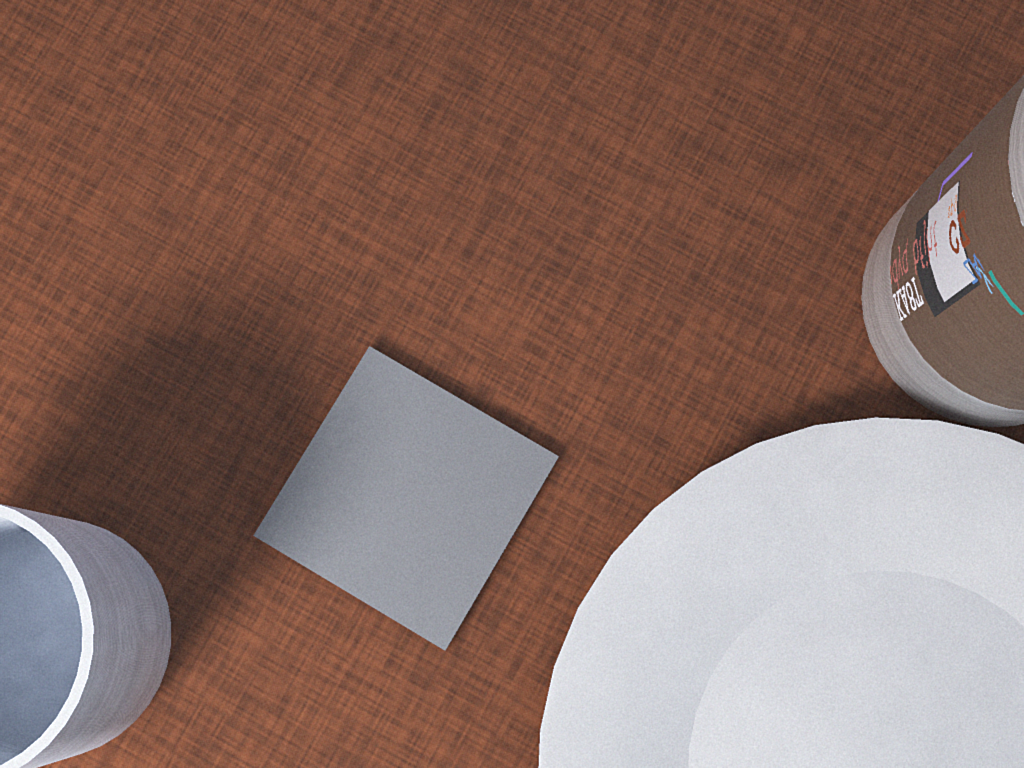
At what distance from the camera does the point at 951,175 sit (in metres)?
0.41

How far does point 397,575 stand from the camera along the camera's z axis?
49.0 centimetres

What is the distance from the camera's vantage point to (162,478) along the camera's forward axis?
50.1cm

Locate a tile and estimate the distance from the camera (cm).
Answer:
(406, 497), 49.4 cm

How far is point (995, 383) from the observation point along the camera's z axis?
43.9 centimetres

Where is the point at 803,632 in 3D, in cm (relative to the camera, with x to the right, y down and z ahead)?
(9.6, 8.2, 48.7)

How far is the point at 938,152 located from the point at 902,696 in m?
0.19

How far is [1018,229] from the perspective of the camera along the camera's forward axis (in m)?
0.36

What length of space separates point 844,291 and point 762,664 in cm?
13.1

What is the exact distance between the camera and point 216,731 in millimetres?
487

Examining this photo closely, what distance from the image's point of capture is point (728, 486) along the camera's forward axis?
481 mm

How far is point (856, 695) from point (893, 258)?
0.470 ft

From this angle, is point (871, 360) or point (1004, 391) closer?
point (1004, 391)

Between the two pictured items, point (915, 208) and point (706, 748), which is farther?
point (706, 748)

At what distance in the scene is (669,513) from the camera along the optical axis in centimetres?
47.9

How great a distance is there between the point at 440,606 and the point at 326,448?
0.215ft

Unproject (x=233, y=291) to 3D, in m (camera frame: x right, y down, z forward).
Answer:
(-0.096, -0.032, 0.511)
